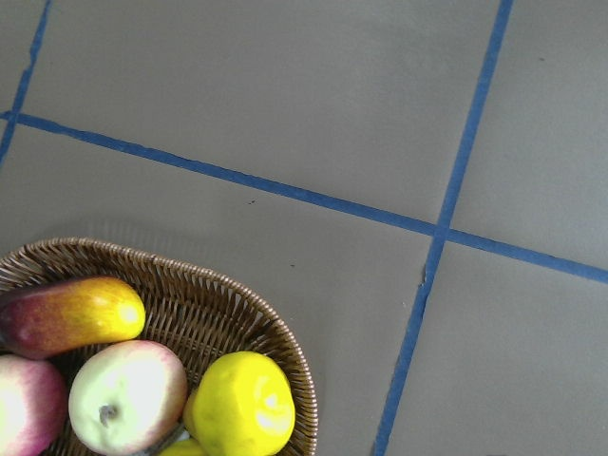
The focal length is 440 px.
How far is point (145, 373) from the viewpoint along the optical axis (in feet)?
1.00

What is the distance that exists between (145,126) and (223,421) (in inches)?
10.09

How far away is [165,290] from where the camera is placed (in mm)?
360

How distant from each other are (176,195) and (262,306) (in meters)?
0.13

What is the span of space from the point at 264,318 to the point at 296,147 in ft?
0.48

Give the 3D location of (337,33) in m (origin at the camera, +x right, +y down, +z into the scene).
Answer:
(0.028, -0.166, 0.378)

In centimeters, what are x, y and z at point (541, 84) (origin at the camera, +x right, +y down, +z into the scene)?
(19.2, -11.6, 35.7)

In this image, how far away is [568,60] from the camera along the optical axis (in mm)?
355

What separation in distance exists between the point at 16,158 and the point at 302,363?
1.055 feet

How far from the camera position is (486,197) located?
0.36 metres

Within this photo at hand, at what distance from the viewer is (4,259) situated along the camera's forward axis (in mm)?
346

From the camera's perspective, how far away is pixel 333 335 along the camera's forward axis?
362mm

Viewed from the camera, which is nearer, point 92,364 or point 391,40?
point 92,364

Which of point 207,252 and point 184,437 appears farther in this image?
point 207,252

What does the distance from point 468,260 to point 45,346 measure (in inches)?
12.96

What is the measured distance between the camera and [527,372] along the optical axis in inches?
13.59

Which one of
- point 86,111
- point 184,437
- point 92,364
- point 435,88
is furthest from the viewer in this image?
point 86,111

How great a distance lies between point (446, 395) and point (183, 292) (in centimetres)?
22.7

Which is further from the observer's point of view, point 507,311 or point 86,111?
point 86,111

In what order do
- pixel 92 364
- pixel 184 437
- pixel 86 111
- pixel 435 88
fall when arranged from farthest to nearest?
pixel 86 111 → pixel 435 88 → pixel 184 437 → pixel 92 364

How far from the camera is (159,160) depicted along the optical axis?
388 millimetres

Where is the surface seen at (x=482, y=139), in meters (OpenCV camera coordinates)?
(0.145, -0.072, 0.359)

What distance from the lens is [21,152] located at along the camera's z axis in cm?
40.4
